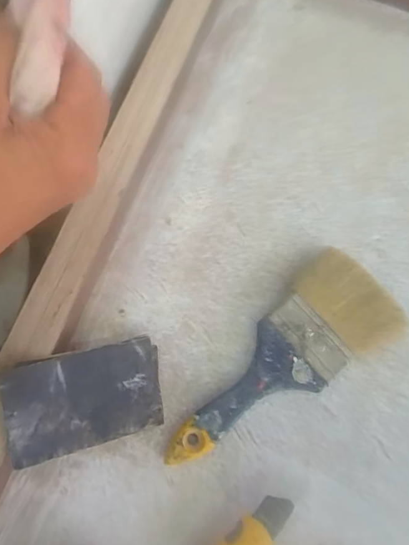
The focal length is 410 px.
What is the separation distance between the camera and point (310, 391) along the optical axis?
1.121ft

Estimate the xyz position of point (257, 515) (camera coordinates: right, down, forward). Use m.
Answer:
(0.037, 0.175, 0.300)

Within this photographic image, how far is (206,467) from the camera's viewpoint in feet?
1.066

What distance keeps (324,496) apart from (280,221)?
0.759 ft

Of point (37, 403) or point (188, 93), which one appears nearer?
point (37, 403)

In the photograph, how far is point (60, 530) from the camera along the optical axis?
304 millimetres

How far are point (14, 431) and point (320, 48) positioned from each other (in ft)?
1.520

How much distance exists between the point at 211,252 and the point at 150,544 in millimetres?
236

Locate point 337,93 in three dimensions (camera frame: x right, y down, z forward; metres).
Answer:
(0.134, -0.183, 0.436)

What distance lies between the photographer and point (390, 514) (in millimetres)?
330

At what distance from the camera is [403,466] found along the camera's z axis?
1.119ft

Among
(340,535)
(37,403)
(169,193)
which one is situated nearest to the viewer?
(37,403)

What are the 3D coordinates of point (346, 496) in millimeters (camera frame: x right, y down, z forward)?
(109, 175, 331)

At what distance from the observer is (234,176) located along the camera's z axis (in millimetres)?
398

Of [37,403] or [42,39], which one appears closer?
[42,39]

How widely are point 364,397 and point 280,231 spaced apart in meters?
0.158

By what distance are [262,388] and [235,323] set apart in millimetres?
60

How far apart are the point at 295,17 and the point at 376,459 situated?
444mm

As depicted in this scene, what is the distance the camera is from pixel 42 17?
17.1 cm

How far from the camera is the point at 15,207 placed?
0.183 meters

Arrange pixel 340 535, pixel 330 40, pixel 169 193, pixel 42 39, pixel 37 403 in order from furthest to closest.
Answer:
pixel 330 40
pixel 169 193
pixel 340 535
pixel 37 403
pixel 42 39

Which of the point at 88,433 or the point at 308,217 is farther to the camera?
the point at 308,217

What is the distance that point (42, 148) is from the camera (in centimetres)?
17.6
